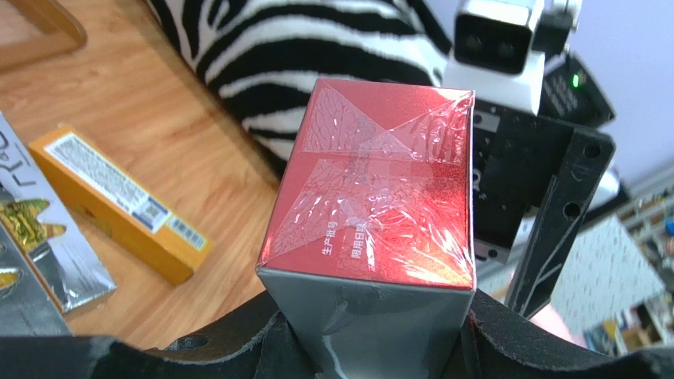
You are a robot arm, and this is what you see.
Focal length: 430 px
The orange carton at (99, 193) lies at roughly 0.397 metres from the camera.
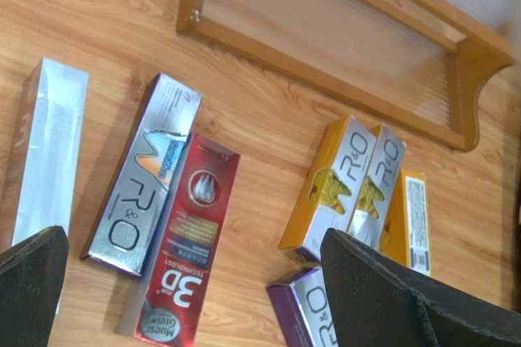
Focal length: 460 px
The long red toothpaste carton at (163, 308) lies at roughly 0.383 metres from the camera.
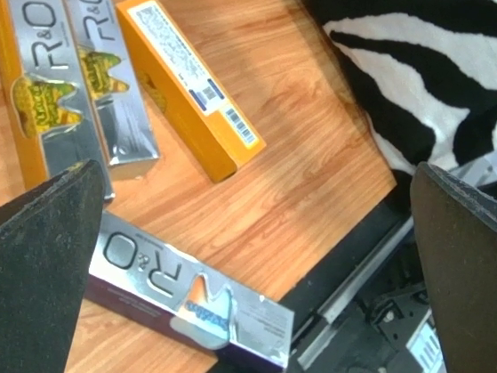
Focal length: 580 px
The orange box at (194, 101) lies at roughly 0.518 metres from the camera.
